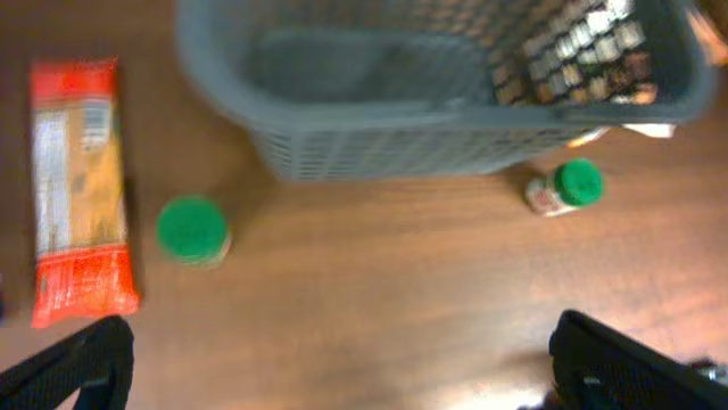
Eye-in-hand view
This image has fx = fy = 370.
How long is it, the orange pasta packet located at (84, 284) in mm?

300 mm

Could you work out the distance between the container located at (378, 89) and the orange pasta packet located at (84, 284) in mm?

429 mm

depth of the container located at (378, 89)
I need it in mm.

530 mm

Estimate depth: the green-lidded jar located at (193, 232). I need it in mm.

378 mm

